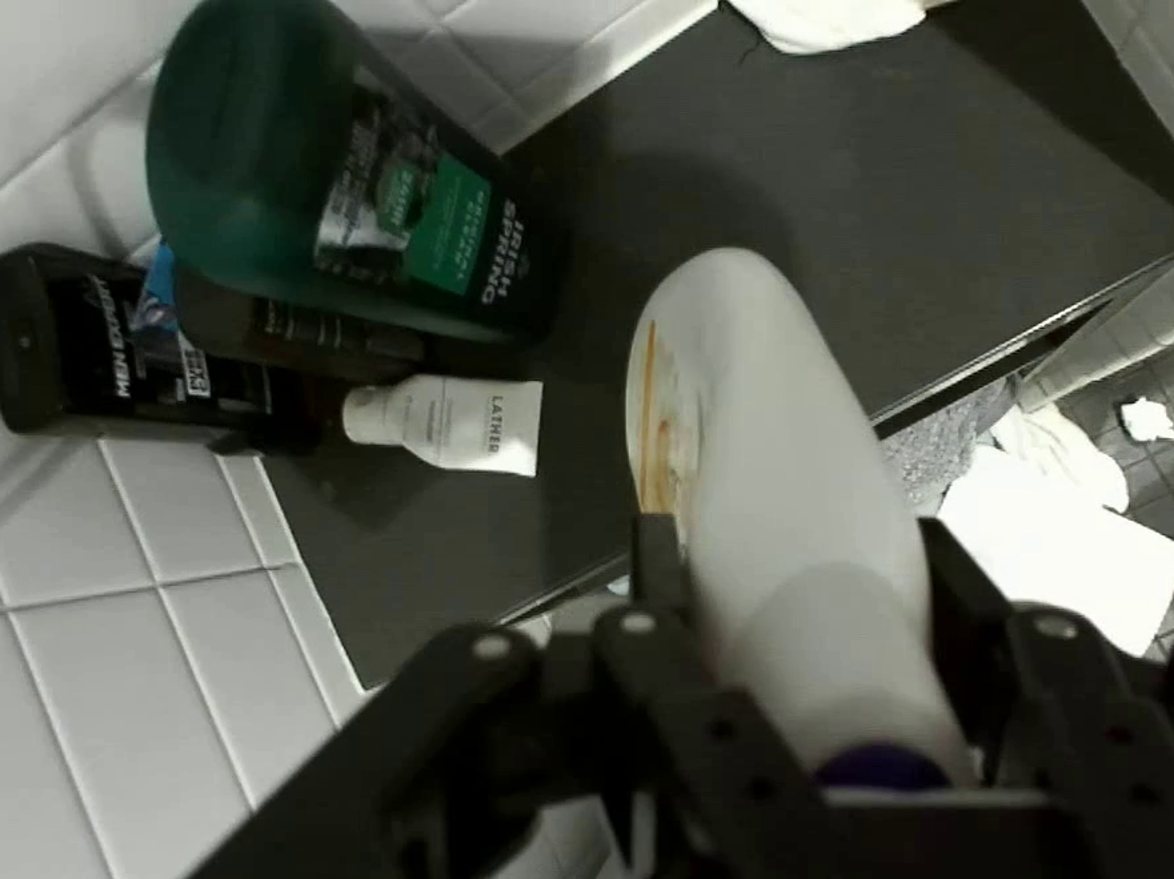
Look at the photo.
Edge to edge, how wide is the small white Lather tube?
1.8 inches
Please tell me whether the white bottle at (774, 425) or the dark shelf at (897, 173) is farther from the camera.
the dark shelf
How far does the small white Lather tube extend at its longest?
4.0 inches
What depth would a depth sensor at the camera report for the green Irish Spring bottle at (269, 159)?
10.7 inches
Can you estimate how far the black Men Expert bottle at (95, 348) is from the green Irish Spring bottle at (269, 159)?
6.6 inches
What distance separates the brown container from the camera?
15.9 inches
